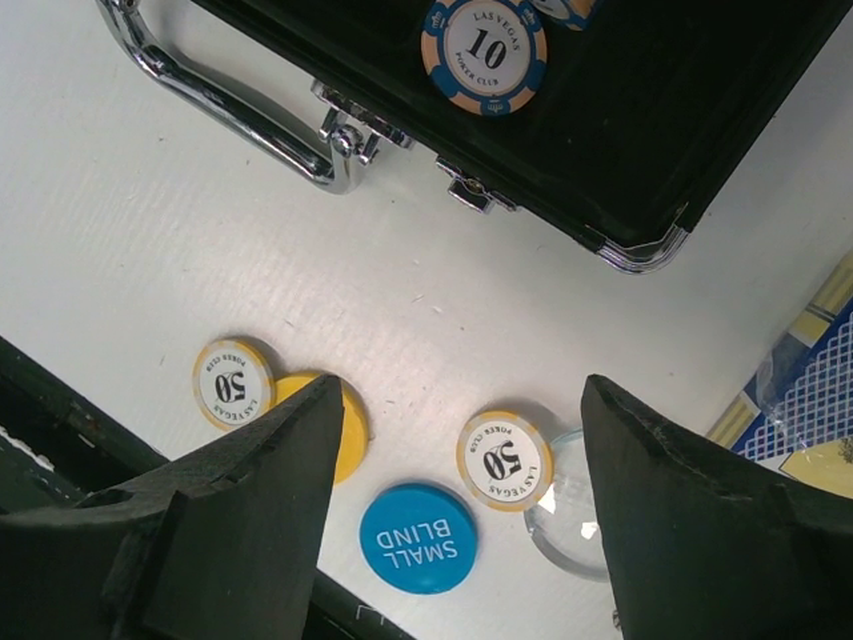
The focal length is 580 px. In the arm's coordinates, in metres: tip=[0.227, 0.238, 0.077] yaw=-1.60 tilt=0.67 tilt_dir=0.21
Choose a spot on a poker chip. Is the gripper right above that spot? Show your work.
Poker chip: at (481, 39)
Going straight down, the gripper lands at: (499, 320)
Gap right in the image: about -0.003 m
Gap up in the image: about 0.093 m
Image right, in the arm's axes = (cos(yaw), sin(yaw)) = (cos(-1.60), sin(-1.60)) = (-0.029, -1.000)
Image up, in the arm's axes = (-sin(yaw), cos(yaw)) = (1.000, -0.029)
Move = gap right * image right + gap up * image up = -0.003 * (-0.029, -1.000) + 0.093 * (1.000, -0.029) = (0.093, 0.000) m
Target = tip + move = (0.227, 0.238) + (0.093, 0.000) = (0.320, 0.238) m
Length of the move = sqrt(0.093^2 + 0.000^2) = 0.093 m
Lined up (within 0.02 m)? 0.093 >= 0.02, so no
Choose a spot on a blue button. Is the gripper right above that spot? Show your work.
Blue button: at (419, 527)
Going straight down, the gripper lands at: (499, 320)
Gap right in the image: about -0.030 m
Gap up in the image: about -0.088 m
Image right, in the arm's axes = (cos(yaw), sin(yaw)) = (cos(-1.60), sin(-1.60)) = (-0.029, -1.000)
Image up, in the arm's axes = (-sin(yaw), cos(yaw)) = (1.000, -0.029)
Move = gap right * image right + gap up * image up = -0.030 * (-0.029, -1.000) + (-0.088) * (1.000, -0.029) = (-0.087, 0.033) m
Target = tip + move = (0.227, 0.238) + (-0.087, 0.033) = (0.140, 0.271) m
Length of the move = sqrt((-0.087)^2 + 0.033^2) = 0.093 m
Lined up (within 0.02 m)? 0.093 >= 0.02, so no
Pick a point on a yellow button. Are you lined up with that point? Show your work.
Yellow button: at (356, 423)
Going straight down, the gripper lands at: (499, 320)
Gap right in the image: about -0.056 m
Gap up in the image: about -0.044 m
Image right, in the arm's axes = (cos(yaw), sin(yaw)) = (cos(-1.60), sin(-1.60)) = (-0.029, -1.000)
Image up, in the arm's axes = (-sin(yaw), cos(yaw)) = (1.000, -0.029)
Move = gap right * image right + gap up * image up = -0.056 * (-0.029, -1.000) + (-0.044) * (1.000, -0.029) = (-0.042, 0.057) m
Target = tip + move = (0.227, 0.238) + (-0.042, 0.057) = (0.185, 0.295) m
Length of the move = sqrt((-0.042)^2 + 0.057^2) = 0.071 m
Lined up (within 0.02 m)? 0.071 >= 0.02, so no
